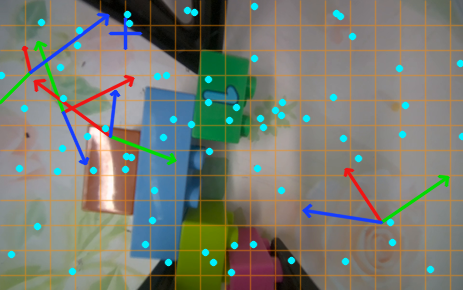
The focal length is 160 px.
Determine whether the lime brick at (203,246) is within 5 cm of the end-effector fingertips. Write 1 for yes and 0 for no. 1
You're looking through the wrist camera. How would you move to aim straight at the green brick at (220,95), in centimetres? 0.4 cm to the left / 7.7 cm up
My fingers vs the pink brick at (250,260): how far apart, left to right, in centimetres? 1.0 cm to the right
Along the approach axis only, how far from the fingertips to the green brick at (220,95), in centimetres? 0.7 cm
